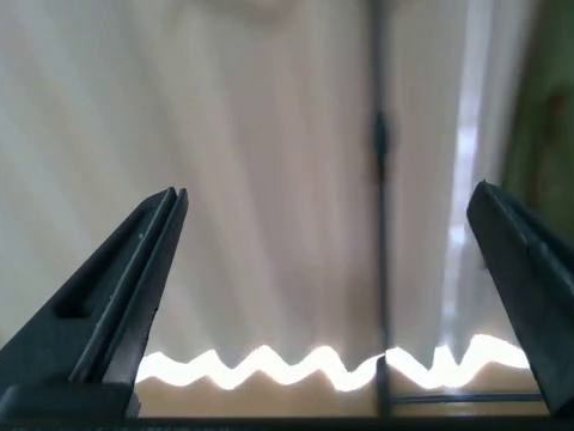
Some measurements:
From the lens, the surface at <353, 53> is about 63.1 cm away.
From the lens, the surface at <118, 158> is about 77.9 cm away.
From the lens, the surface at <294, 364> is about 114.8 cm away.
From the lens, the surface at <342, 253> is about 89.6 cm away.
From the lens, the surface at <209, 192> is about 82.1 cm away.
